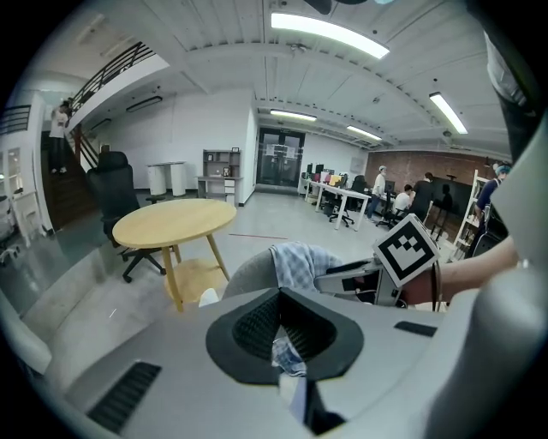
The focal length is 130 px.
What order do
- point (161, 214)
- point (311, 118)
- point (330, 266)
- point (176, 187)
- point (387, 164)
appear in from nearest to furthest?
point (330, 266)
point (161, 214)
point (176, 187)
point (311, 118)
point (387, 164)

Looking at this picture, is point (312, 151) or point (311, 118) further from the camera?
point (312, 151)

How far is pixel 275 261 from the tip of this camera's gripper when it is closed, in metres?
0.137

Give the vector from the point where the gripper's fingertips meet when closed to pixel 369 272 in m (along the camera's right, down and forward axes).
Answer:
(0.127, 0.017, 0.047)

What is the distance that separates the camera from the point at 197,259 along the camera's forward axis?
0.865 meters

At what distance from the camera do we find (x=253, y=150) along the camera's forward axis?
11.265 ft

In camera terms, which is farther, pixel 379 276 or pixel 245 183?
pixel 245 183

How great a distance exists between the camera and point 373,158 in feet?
14.029

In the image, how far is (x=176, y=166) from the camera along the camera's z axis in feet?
7.180

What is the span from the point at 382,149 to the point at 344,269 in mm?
6001

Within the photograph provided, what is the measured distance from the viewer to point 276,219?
2504 millimetres

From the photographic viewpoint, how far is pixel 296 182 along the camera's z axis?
5240 mm

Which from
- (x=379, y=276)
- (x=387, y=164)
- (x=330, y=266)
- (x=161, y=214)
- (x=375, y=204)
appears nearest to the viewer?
(x=379, y=276)

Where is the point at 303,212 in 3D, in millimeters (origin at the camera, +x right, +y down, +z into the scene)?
(681, -281, 3165)

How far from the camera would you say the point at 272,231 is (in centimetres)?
201.7

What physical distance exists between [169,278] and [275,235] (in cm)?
152.7

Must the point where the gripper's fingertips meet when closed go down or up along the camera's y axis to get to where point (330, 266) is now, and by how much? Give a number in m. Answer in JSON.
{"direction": "down", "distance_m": 0.039}

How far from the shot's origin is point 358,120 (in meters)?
2.801

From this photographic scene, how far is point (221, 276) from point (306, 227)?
181.1 cm

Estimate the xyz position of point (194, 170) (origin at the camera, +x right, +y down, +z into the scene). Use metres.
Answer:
(-1.909, -1.255, 2.628)

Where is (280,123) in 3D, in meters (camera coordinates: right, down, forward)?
(0.150, -3.487, 3.831)

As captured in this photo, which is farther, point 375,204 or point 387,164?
point 387,164

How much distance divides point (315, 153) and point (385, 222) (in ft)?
11.546

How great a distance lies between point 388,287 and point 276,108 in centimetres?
407.5

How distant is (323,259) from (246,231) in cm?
177.7

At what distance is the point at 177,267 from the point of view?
74.4 centimetres

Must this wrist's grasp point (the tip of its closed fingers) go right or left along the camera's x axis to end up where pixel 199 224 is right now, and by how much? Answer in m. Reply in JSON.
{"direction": "left", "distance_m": 0.299}
